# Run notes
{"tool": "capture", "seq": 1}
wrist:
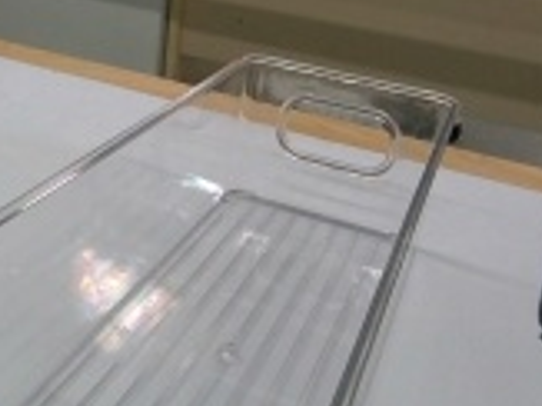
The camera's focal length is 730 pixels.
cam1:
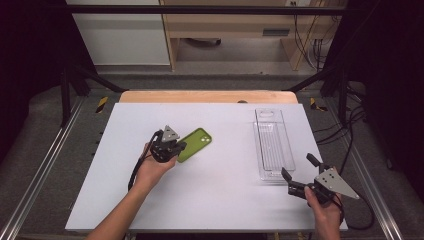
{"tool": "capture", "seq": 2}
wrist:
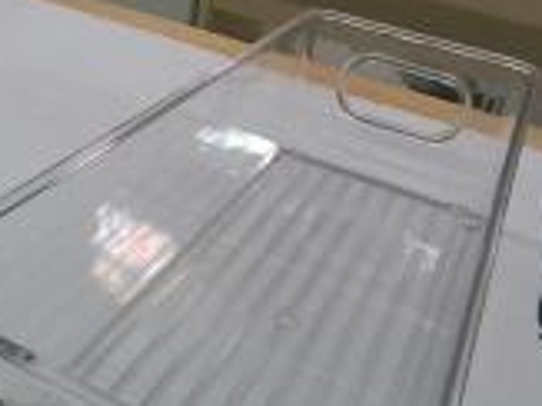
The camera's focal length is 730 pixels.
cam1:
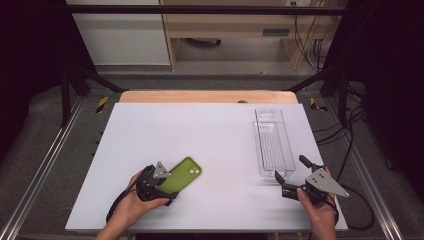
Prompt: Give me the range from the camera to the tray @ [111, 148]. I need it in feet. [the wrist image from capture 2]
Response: Approximately 0.6 ft

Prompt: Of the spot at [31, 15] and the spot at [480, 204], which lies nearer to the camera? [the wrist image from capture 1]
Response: The spot at [480, 204]

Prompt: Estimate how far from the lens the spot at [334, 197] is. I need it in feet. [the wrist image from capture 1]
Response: Approximately 1.2 ft

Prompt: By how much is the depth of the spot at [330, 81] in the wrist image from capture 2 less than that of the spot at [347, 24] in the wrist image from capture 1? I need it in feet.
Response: 3.7 ft

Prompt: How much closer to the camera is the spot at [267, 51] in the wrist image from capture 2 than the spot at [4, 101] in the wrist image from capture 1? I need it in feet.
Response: 0.5 ft

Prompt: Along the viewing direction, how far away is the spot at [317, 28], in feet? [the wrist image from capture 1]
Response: Approximately 4.9 ft

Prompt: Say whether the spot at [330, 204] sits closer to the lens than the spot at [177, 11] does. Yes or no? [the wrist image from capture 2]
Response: Yes

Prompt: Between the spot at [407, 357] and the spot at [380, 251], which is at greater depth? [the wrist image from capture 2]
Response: The spot at [380, 251]

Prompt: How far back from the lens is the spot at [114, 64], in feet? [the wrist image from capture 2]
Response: Approximately 1.4 ft

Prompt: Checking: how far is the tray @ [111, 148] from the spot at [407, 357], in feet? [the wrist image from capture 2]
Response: Approximately 0.4 ft

